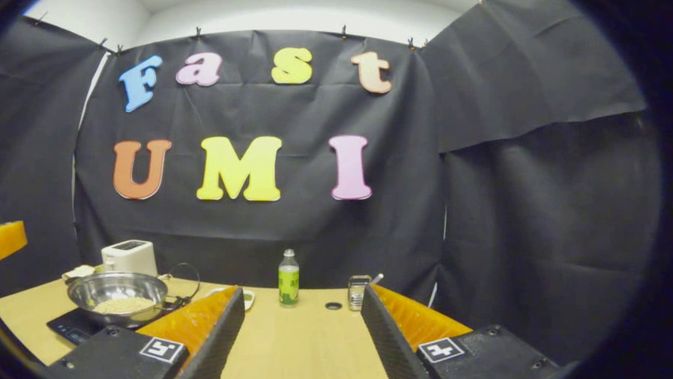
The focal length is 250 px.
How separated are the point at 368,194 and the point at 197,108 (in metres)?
0.905

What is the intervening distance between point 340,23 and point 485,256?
171.5 centimetres

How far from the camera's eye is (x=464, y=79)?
84.6 centimetres

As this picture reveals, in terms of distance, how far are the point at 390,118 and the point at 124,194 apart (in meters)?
1.271

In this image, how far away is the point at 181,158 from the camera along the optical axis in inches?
34.85

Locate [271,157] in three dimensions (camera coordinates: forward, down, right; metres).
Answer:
(1.002, -0.160, -0.275)

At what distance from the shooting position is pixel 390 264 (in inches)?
39.40

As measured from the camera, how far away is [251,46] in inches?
40.97

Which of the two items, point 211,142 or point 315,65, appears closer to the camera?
point 211,142

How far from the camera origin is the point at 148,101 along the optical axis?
80.2cm

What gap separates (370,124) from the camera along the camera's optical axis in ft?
3.479

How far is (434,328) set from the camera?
0.090 m

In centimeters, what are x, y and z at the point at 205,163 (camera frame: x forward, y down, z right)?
(92.9, -13.2, -56.6)

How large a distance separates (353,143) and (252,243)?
25.70 inches

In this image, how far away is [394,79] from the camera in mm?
1115

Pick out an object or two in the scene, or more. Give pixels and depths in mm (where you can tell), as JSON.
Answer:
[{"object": "pot", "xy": [118, 296]}, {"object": "metal cup", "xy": [358, 292], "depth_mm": 650}, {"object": "green bottle", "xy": [289, 278], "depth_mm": 644}]

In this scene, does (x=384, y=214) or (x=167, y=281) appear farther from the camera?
(x=384, y=214)

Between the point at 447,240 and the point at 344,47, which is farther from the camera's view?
the point at 344,47
